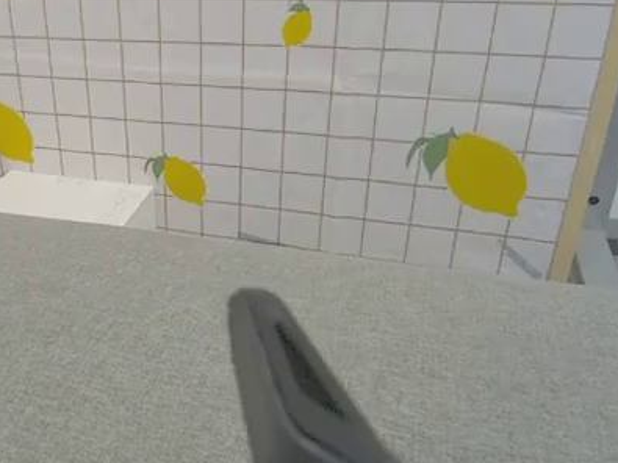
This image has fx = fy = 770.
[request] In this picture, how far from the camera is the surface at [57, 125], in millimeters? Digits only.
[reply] 969
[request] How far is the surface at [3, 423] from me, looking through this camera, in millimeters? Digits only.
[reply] 294
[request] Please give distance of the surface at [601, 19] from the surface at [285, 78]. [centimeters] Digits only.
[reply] 29.1
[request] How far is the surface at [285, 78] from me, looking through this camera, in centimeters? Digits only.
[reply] 89.5
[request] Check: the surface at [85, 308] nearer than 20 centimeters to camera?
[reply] no
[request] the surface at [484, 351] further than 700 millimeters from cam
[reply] no
